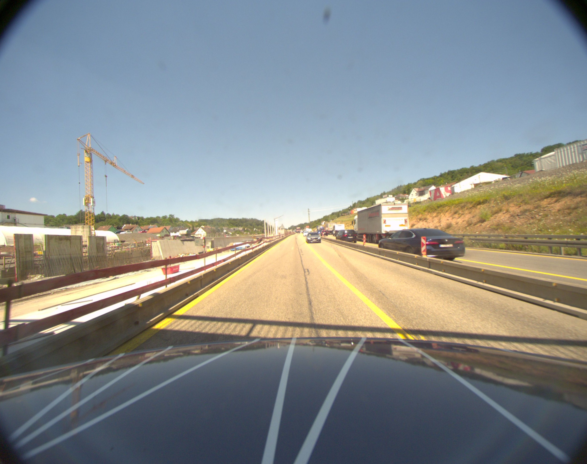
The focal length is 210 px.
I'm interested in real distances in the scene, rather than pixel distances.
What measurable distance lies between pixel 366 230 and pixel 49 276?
37423mm

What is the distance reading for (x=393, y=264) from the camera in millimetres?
9198

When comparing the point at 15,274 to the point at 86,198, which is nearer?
the point at 15,274

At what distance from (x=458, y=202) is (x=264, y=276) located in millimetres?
28322

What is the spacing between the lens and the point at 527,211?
636 inches

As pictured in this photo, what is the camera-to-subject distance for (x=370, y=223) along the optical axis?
22.3 meters

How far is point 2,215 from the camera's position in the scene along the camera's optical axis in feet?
180

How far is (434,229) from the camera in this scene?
25325mm

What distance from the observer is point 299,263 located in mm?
11100

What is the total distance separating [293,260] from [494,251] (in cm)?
1193

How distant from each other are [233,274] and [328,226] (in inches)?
2222

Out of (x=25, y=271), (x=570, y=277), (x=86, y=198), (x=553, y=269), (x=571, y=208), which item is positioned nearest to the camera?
(x=570, y=277)

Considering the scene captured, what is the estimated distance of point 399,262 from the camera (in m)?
8.88

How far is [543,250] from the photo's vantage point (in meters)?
10.8

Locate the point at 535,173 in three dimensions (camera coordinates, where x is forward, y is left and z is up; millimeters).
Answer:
(26577, -31022, 7822)

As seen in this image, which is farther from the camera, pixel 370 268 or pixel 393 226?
pixel 393 226

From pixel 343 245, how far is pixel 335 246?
1982mm

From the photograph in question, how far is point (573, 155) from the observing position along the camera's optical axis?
24.4m

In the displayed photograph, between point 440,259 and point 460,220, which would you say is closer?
point 440,259

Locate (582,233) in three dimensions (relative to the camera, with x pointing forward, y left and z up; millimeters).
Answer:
(11237, -15699, 64)

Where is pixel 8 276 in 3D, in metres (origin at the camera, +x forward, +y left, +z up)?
(21.76, 30.22, -4.40)

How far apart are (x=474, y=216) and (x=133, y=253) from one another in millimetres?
52266

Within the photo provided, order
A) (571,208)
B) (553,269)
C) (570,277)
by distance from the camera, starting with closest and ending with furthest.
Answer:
(570,277), (553,269), (571,208)
